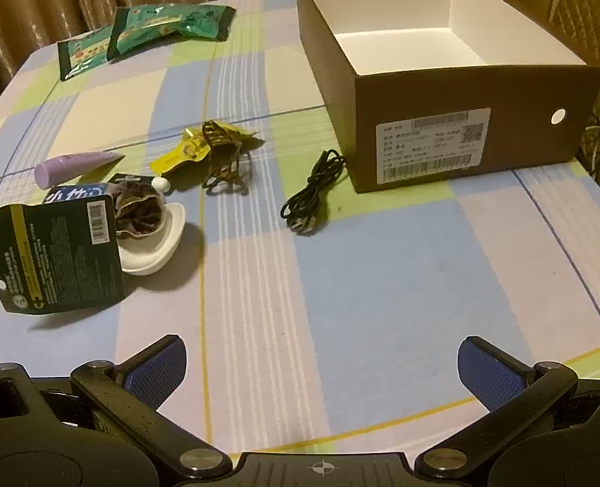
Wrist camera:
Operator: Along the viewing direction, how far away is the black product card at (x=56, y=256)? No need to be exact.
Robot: Looks like 11 inches.
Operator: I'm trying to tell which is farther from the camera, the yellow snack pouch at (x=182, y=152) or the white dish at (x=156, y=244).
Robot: The yellow snack pouch is deeper.
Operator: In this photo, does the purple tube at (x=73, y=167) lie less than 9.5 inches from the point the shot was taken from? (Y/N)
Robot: N
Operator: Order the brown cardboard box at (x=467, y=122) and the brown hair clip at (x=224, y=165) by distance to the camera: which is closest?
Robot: The brown cardboard box is closer to the camera.
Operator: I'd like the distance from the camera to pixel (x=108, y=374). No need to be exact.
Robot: That's 4 inches.
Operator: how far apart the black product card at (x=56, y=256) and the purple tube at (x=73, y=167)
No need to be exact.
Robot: The distance is about 6 inches.
